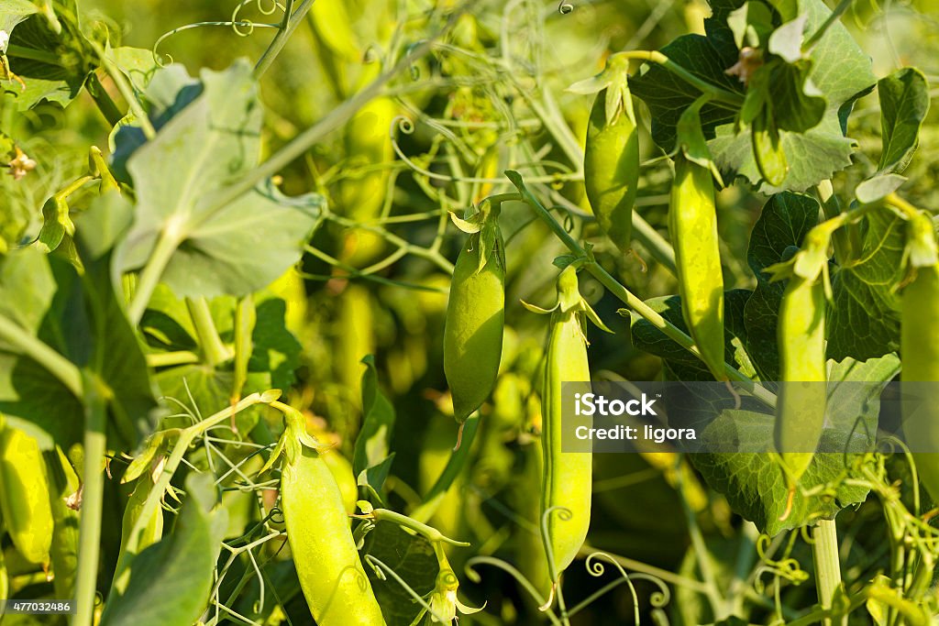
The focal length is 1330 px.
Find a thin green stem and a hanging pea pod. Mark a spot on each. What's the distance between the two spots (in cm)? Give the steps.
Thin green stem: pixel (168, 477), depth: about 29.9 cm
Hanging pea pod: pixel (560, 463), depth: about 33.9 cm
Offset across the image: about 9.1 cm
Depth offset = 33.9 - 29.9 = 4.0 cm
Total distance = sqrt(offset across the image^2 + depth offset^2) = sqrt(9.1^2 + 4.0^2) = 9.9 cm
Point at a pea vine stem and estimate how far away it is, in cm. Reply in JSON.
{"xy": [631, 297], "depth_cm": 34.4}
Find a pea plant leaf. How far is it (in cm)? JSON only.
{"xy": [193, 184], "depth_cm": 28.0}
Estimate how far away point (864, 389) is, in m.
0.379
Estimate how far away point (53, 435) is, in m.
0.286
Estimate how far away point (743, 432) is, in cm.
38.0
